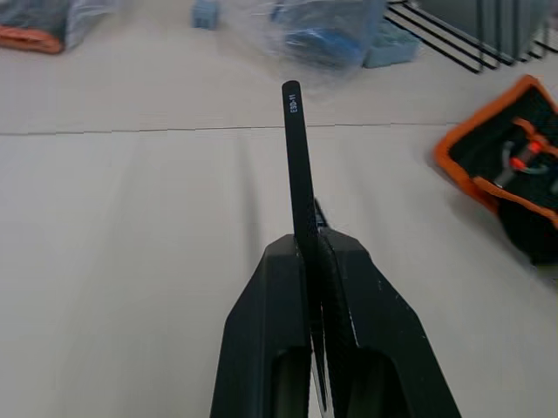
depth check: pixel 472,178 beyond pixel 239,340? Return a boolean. True
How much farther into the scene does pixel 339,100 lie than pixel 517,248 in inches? 4.2 in.
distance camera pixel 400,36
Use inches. 15.1 in.
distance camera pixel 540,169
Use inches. 9.6 in.
